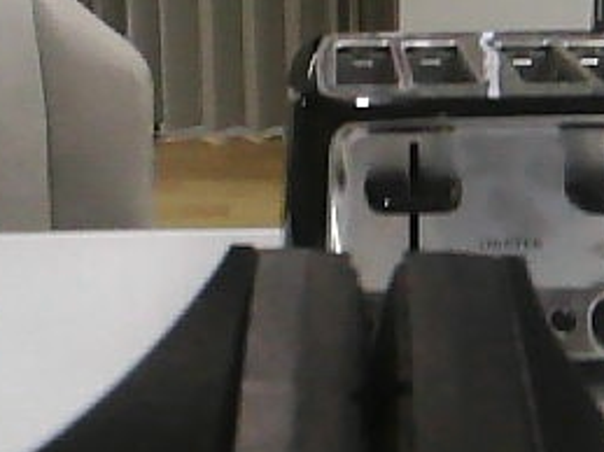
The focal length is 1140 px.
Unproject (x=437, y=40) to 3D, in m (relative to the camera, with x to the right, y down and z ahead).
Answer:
(0.096, -0.131, 0.801)

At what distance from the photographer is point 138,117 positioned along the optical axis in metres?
1.662

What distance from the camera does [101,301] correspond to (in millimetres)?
833

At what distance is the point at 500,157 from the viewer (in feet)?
2.080

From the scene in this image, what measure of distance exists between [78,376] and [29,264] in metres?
0.206

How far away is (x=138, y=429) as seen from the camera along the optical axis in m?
0.088

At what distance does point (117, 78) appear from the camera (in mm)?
1637

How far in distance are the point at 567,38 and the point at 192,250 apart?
1.111 feet

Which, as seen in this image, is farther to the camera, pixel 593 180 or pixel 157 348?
pixel 593 180

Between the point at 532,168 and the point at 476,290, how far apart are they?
1.769 feet

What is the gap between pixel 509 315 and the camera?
0.346 ft

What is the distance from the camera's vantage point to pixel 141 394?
93 mm

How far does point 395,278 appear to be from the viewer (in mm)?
113

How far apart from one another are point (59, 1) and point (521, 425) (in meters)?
1.652

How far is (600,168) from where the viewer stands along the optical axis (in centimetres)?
63.5

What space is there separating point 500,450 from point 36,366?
0.676m

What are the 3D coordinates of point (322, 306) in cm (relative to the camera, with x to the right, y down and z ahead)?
(0.2, 0.7, 11.0)

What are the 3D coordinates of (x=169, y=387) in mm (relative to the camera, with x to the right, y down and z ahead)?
(-10, 13, 94)

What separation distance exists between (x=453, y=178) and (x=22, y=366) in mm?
295
